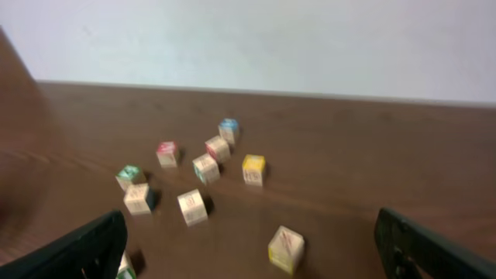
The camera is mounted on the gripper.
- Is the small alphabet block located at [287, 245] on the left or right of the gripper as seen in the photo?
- right
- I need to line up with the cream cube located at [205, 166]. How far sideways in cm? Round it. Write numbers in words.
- six centimetres left
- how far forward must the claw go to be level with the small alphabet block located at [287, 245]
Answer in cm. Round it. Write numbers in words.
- thirteen centimetres
